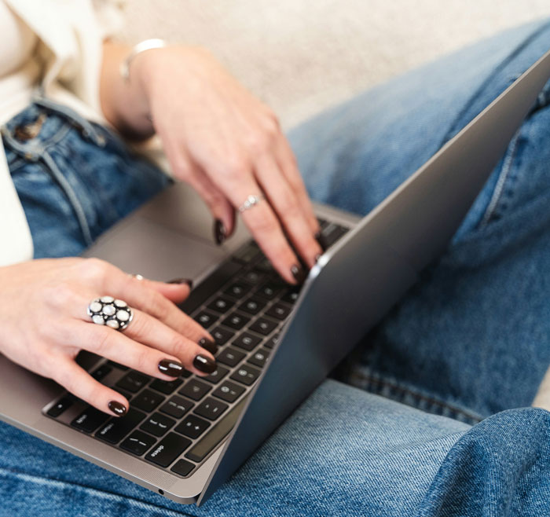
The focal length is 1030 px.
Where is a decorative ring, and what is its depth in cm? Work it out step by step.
Location: (110, 313)
Opposite edges: (88, 306), (131, 318)
Span in pixels = √((131 - 88)² + (318 - 306)²) = 45 px
Real span ≈ 2.6 cm
Depth = focal length · real span / span in pixels = 1030 · 2.6 / 45 = 59.5 cm
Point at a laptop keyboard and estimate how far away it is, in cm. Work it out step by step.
Location: (189, 396)
Opposite edges: (121, 448), (335, 224)
Span in pixels = √((335 - 121)² + (448 - 224)²) = 310 px
Real span ≈ 18.2 cm
Depth = focal length · real span / span in pixels = 1030 · 18.2 / 310 = 60.5 cm
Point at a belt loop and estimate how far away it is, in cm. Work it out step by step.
Location: (69, 115)
Opposite edges: (33, 92), (104, 141)
Span in pixels = √((104 - 33)² + (141 - 92)²) = 86 px
Real span ≈ 6.5 cm
Depth = focal length · real span / span in pixels = 1030 · 6.5 / 86 = 77.8 cm
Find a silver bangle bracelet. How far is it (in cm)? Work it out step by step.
Location: (138, 51)
Opposite edges: (120, 71), (159, 38)
Span in pixels = √((159 - 120)² + (71 - 38)²) = 51 px
Real span ≈ 3.9 cm
Depth = focal length · real span / span in pixels = 1030 · 3.9 / 51 = 78.8 cm
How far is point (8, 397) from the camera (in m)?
0.598
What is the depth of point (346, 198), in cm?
77.4
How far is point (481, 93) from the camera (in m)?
0.713
